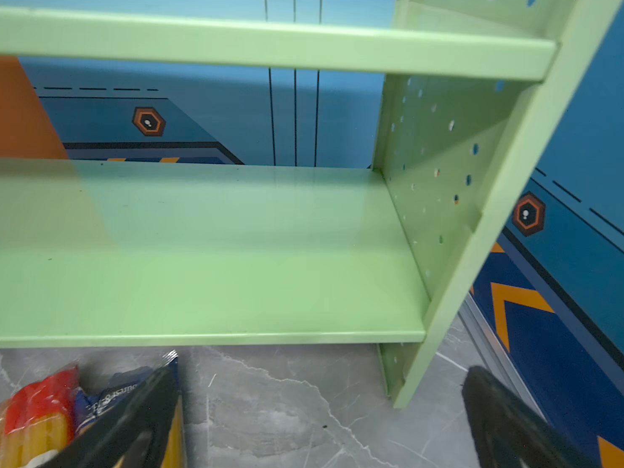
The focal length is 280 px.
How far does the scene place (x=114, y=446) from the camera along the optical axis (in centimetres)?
7.1

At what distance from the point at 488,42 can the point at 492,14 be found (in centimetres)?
7.1

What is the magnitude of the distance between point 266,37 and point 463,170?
123 mm

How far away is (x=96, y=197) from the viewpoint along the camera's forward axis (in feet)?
0.880

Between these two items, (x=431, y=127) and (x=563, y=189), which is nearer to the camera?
(x=431, y=127)

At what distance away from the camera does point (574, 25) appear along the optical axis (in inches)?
3.03

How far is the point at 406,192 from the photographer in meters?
0.240

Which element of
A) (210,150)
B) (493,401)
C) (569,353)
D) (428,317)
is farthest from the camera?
(210,150)

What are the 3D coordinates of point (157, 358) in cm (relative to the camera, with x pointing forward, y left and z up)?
(29.7, 15.4, -11.6)

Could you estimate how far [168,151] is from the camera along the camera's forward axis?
0.471 meters

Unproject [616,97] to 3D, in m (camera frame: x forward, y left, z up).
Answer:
(0.219, -0.252, 0.105)

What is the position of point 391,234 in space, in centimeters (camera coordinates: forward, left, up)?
(24.5, -7.0, 0.0)

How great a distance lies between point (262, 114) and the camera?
44.9 centimetres

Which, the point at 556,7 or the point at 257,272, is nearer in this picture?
the point at 556,7

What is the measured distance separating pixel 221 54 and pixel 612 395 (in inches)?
14.64

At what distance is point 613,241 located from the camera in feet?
0.753

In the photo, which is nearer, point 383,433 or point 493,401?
point 493,401

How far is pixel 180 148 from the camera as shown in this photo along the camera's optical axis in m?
0.471

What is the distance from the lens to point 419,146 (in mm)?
213

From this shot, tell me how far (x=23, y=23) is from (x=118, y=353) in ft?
0.967

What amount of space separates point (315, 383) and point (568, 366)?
251mm

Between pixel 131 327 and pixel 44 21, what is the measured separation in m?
0.152

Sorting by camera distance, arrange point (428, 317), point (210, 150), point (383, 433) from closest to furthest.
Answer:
point (428, 317) → point (383, 433) → point (210, 150)
